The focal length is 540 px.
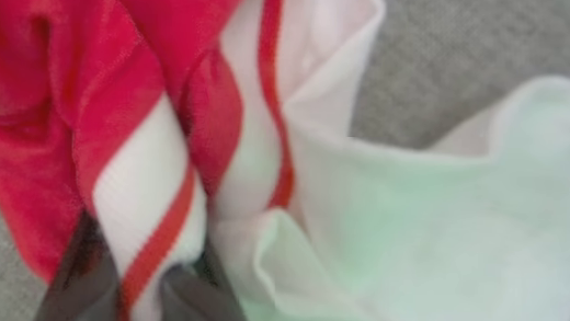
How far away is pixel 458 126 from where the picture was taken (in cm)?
11.1

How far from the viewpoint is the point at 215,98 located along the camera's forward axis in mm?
96

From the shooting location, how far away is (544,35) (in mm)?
110

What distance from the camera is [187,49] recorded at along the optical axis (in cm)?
9.5

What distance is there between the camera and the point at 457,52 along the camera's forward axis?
0.107m

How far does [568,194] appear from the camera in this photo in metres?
0.116
